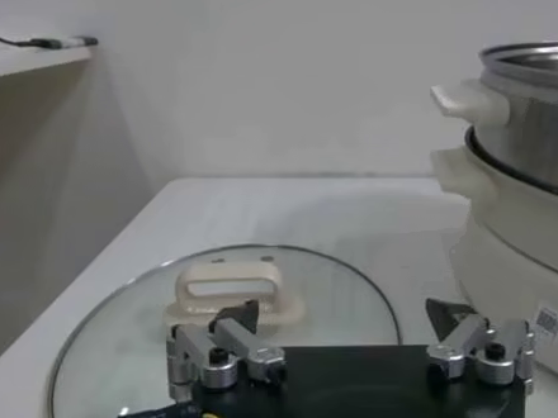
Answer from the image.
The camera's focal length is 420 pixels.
From the viewpoint of this photo, the white handle seen at [220, 293] is 0.354 metres away.
Measured from the camera, the spot at pixel [221, 151] is 0.681 metres away.
From the viewpoint of this photo, the spot at pixel [441, 209] is 0.548 metres away.
